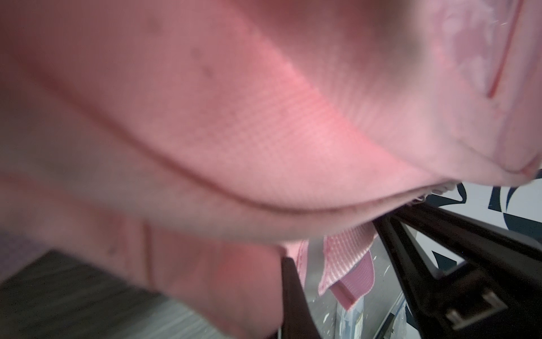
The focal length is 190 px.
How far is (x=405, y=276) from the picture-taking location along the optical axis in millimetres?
105

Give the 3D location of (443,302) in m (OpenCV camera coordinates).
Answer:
(0.082, 0.064, 0.093)

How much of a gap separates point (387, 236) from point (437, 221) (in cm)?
2.6

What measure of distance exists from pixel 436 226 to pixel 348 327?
0.235 m

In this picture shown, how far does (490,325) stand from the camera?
0.079 meters

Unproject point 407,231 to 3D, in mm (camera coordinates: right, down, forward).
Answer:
(74, 36, 107)

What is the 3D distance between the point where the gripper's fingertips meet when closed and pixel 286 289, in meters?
0.024

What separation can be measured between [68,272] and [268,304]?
2.52 inches

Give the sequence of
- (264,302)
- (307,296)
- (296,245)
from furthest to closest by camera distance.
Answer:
(307,296), (296,245), (264,302)

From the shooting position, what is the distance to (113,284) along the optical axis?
68 mm

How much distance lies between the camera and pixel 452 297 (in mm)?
92

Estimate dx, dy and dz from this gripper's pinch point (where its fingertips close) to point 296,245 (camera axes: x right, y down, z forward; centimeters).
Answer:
(1.1, -1.1, 0.3)

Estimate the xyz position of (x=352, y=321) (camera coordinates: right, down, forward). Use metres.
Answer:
(0.102, 0.199, 0.255)

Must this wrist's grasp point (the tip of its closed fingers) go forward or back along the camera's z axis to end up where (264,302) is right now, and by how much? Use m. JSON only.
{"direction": "back", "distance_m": 0.028}

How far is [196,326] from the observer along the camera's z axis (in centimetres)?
9.5

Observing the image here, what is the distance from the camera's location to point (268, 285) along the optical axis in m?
0.075

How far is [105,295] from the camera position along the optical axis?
0.219ft

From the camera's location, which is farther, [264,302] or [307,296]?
[307,296]

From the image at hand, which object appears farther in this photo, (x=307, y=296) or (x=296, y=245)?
(x=307, y=296)

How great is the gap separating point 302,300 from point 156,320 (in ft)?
0.211

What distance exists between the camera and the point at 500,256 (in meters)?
0.081

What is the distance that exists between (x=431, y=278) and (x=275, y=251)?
8.5 cm

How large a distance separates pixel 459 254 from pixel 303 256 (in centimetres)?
7.6

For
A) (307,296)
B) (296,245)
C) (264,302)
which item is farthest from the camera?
(307,296)

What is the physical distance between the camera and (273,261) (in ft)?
0.277
